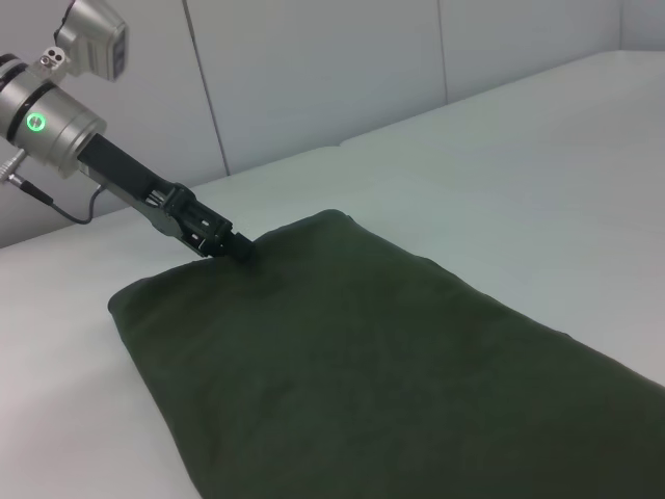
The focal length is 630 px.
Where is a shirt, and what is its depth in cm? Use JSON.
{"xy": [353, 363], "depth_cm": 41.0}
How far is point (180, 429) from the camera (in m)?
0.379
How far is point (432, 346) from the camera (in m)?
0.407
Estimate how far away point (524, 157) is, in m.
0.716
